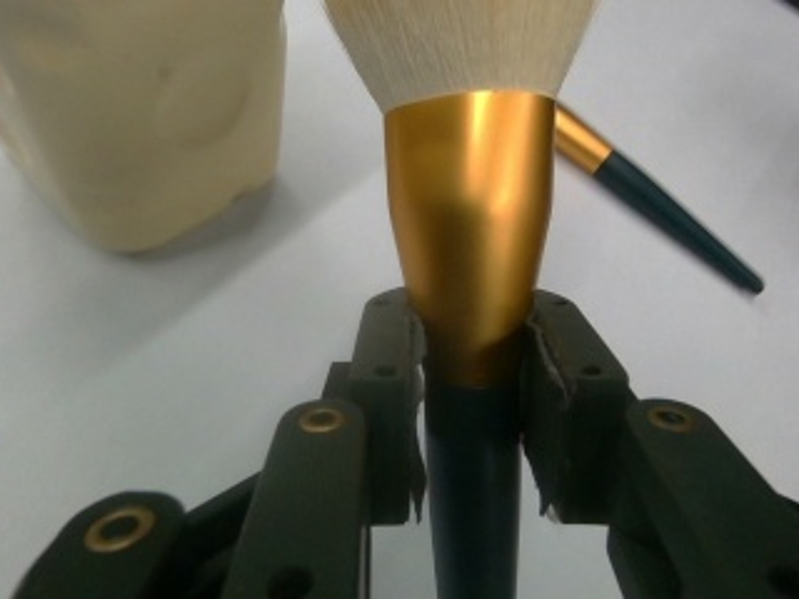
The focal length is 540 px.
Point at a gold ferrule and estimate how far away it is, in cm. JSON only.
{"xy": [468, 141], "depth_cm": 6.9}
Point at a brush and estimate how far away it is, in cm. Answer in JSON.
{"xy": [460, 61], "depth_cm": 6.6}
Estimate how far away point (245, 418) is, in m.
0.18
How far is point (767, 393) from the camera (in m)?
0.24
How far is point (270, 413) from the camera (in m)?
0.18
